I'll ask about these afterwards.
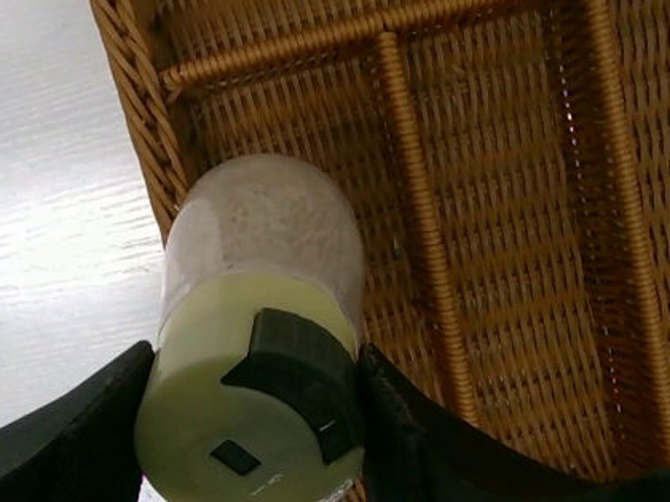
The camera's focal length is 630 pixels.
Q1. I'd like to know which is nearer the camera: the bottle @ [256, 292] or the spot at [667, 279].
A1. the bottle @ [256, 292]

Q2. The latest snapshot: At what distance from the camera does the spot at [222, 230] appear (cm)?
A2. ~15.6cm

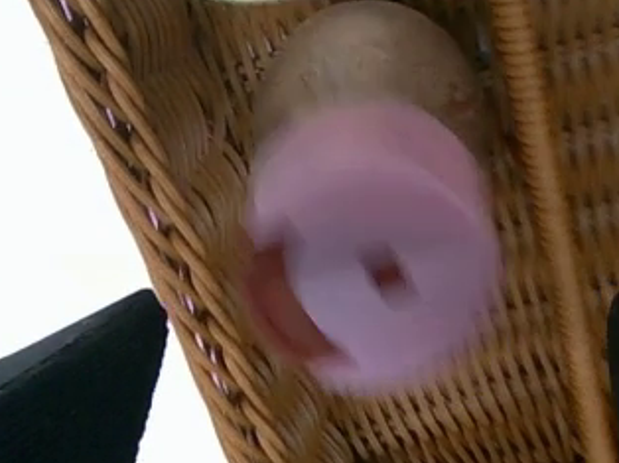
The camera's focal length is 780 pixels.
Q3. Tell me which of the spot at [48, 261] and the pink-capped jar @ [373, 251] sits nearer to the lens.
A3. the pink-capped jar @ [373, 251]

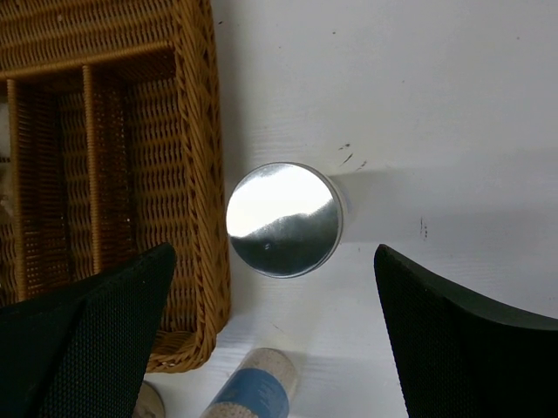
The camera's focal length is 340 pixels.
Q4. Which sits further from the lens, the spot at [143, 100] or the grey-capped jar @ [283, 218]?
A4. the spot at [143, 100]

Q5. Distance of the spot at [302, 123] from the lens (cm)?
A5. ~31.3cm

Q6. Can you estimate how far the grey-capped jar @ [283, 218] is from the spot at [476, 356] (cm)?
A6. ~10.8cm

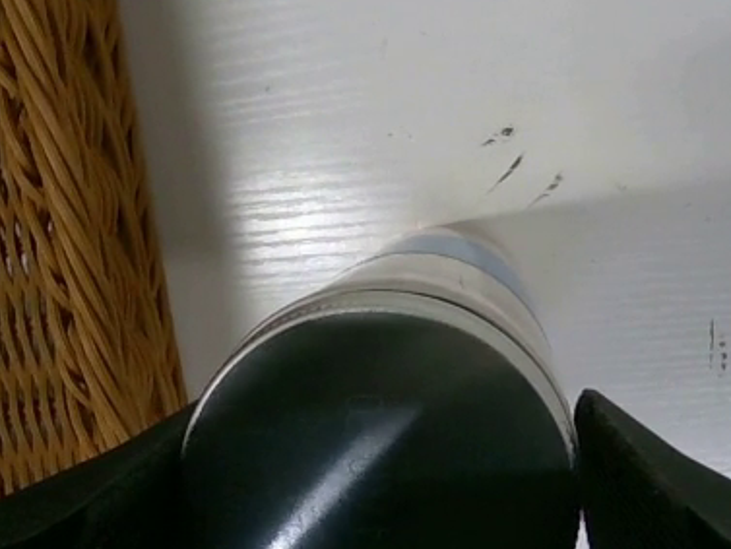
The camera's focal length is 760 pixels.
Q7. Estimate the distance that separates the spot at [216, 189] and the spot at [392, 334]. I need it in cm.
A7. ~16.7cm

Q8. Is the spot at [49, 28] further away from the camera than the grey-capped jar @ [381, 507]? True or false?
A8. true

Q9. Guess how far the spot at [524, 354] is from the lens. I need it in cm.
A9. ~10.6cm

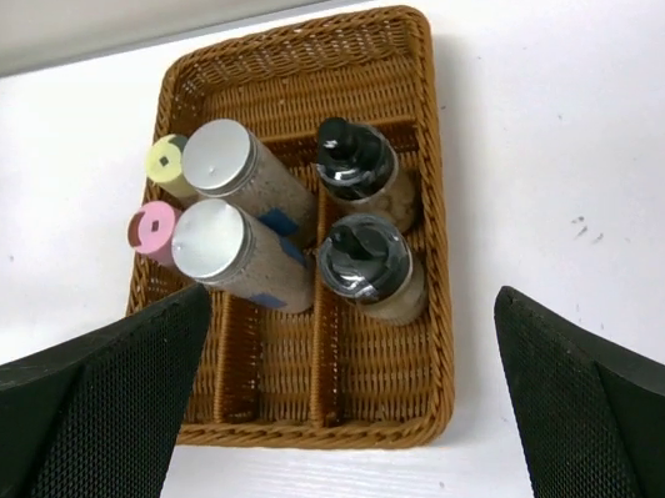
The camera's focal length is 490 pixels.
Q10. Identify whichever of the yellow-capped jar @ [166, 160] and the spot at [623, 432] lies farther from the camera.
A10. the yellow-capped jar @ [166, 160]

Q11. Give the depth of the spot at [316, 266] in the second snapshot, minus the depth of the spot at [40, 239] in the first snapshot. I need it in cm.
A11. -16.6cm

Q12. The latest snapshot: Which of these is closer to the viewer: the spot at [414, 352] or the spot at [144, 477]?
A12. the spot at [144, 477]

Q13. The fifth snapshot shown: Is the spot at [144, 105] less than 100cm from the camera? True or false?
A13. true

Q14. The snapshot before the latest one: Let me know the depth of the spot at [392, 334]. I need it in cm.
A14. ~10.1cm

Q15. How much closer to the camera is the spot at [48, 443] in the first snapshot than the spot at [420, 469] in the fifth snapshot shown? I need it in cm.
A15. 31.5cm

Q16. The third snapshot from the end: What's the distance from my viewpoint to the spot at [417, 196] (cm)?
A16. ~29.2cm

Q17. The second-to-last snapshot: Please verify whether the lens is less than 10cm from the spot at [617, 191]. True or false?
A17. false

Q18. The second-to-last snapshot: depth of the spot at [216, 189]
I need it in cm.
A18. ~25.6cm

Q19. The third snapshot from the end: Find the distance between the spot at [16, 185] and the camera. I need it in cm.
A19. ~31.2cm

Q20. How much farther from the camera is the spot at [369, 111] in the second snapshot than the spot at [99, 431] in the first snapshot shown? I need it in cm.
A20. 3.5cm

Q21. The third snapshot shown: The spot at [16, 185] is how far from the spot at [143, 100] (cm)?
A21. ~14.0cm

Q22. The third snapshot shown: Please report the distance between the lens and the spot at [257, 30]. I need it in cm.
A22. ~32.0cm

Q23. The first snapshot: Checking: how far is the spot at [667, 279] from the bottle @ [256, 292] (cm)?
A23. ~27.2cm

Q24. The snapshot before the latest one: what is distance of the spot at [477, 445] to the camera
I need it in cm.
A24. ~10.1cm

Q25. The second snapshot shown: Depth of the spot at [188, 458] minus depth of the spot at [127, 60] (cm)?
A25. ~11.9cm

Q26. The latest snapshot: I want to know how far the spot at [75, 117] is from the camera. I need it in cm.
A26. ~66.4cm

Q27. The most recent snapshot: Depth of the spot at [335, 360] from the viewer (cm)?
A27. ~42.8cm

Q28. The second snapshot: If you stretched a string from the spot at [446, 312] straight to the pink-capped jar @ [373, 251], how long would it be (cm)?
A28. ~1.7cm

